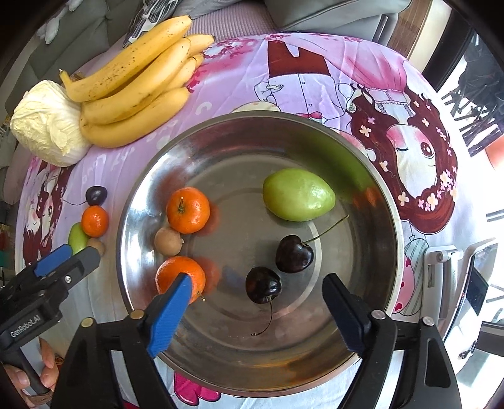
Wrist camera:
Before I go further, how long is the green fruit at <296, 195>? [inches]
2.1 in
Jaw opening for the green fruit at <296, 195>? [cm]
3.7 cm
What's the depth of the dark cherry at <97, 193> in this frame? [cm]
17.4 cm
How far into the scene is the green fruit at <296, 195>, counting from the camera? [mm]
128 mm
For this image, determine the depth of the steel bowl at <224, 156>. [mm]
169 mm
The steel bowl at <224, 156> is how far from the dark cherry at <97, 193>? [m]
0.165 m
